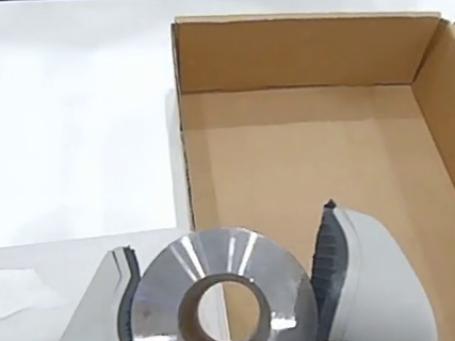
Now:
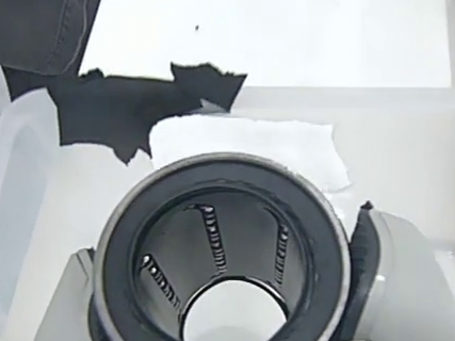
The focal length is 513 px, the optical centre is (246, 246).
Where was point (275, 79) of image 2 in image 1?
[31, 209]
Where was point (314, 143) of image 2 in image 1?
[24, 278]
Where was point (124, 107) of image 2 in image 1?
out of view
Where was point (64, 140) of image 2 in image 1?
out of view
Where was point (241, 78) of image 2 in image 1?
out of view
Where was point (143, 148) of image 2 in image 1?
out of view
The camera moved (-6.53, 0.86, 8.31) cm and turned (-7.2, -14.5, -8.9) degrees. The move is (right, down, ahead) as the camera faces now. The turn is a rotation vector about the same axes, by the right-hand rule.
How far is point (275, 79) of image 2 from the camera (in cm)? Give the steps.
In image 1: (31, 209)
Lens distortion: small
Without the rotation = (31, 209) rotated by (7.2, 14.5, 8.9) degrees = (181, 126)
Disparity in x = 181 - 275 = -94 px
Pixels from centre = 181 - 246 = -65 px
Depth = (focal length * move right - pixels from centre * move ahead) / disparity = (513 * (-6.53) - (-65) * 8.31) / (-94) = (-3349.89 - (-540.15)) / (-94) = -2809.74 / (-94) = 29.9 cm
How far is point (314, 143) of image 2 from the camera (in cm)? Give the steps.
In image 1: (24, 278)
Lens distortion: small
Without the rotation = (24, 278) rotated by (7.2, 14.5, 8.9) degrees = (168, 191)
Disparity in x = 168 - 314 = -146 px
Pixels from centre = 168 - 246 = -78 px
Depth = (focal length * move right - pixels from centre * move ahead) / disparity = (513 * (-6.53) - (-78) * 8.31) / (-146) = (-3349.89 - (-648.18)) / (-146) = -2701.71 / (-146) = 18.5 cm
